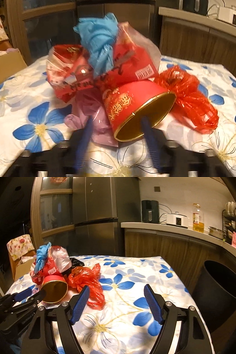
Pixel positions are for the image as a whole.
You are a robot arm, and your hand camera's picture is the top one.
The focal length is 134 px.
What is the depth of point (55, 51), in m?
0.18
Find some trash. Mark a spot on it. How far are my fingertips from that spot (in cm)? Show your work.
Where the fingertips would meet: at (116, 121), depth ≈ 13.1 cm
Trash: at (104, 67), depth ≈ 13.8 cm
Ahead = object depth − fingertip depth = 13.8 − 13.1 = 0.7 cm
Right of the fingertips ≈ -1.3 cm
Down from the fingertips ≈ -5.5 cm
Straight-line distance = √(ahead² + right² + down²) = √(0.7² + (-1.3)² + (-5.5)²) = 5.7 cm
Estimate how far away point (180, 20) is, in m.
0.69
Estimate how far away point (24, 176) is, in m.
0.04
